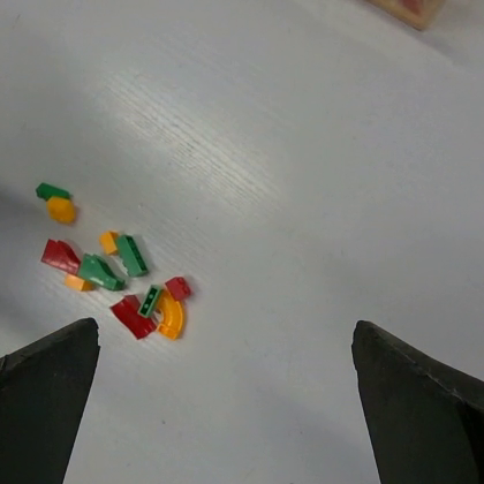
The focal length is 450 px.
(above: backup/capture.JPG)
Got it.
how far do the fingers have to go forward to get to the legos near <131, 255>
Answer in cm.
14.6
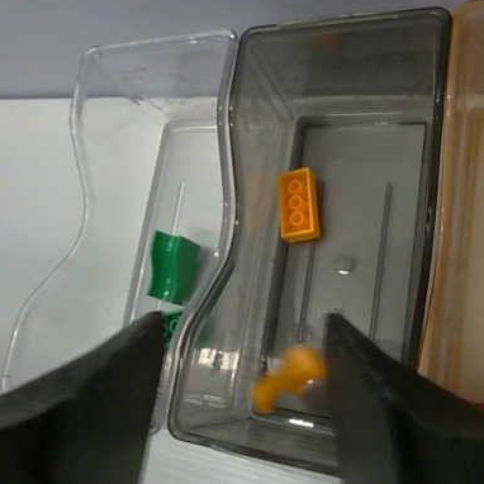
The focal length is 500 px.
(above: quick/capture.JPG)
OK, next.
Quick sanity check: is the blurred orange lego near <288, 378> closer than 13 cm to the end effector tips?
yes
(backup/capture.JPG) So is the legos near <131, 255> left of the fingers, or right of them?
left
